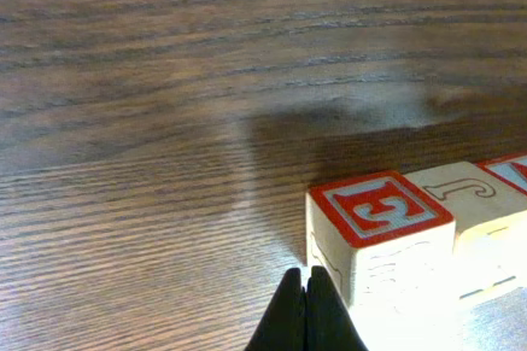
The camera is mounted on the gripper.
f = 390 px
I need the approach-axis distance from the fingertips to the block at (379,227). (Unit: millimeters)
I'd say 7 millimeters.
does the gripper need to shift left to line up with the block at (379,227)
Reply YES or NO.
NO
